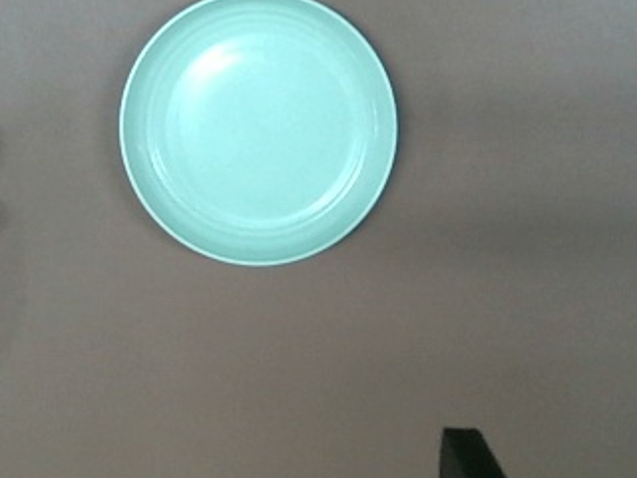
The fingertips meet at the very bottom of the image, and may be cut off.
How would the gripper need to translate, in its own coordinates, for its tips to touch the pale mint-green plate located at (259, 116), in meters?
0.007 m to the right / 0.073 m up / 0.414 m forward
